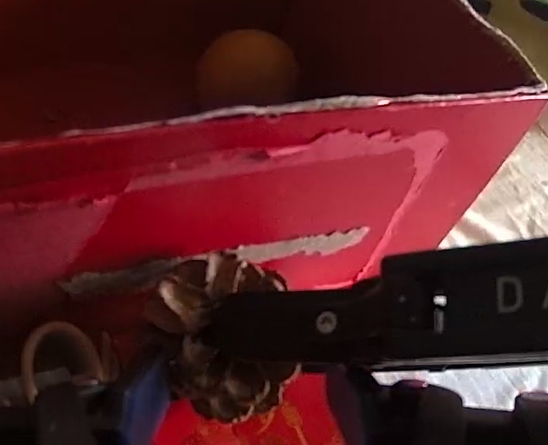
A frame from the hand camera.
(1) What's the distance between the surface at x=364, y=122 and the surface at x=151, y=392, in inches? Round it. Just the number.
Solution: 4
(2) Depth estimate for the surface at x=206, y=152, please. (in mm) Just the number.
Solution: 147
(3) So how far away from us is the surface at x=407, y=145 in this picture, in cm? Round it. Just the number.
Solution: 19
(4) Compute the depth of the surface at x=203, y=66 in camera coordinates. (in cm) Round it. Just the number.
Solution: 30
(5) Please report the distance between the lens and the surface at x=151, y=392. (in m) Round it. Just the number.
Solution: 0.12
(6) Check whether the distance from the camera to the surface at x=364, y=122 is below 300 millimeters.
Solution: yes
